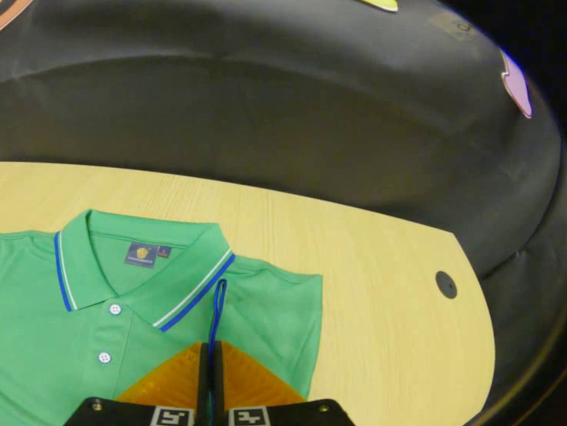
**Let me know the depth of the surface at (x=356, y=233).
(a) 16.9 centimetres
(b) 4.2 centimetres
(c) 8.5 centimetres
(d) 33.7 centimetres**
d

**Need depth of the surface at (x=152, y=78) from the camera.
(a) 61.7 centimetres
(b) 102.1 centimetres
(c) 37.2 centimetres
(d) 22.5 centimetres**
d

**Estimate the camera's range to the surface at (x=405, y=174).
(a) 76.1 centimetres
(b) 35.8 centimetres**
b

